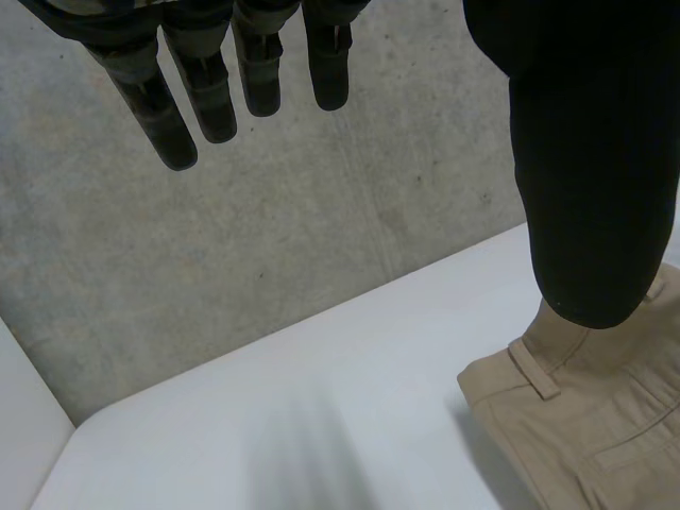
> Say how far point (73,368) is from point (66,97). In mm, please. Format: JSON
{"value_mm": 398}
> What's the depth to point (97,72)? In mm, please. Format: JSON
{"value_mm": 559}
> please estimate depth for point (34,109)
In mm, please. Format: JSON
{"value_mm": 551}
> what depth is point (423,24) at
In mm, please. Format: JSON
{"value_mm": 657}
> Find the real distance, not the image one, between point (208,346) and point (456,343). In mm, please. Format: JSON
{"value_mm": 402}
> how far away is point (66,97) from the camera in this shot
In mm, please. Format: JSON
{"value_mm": 557}
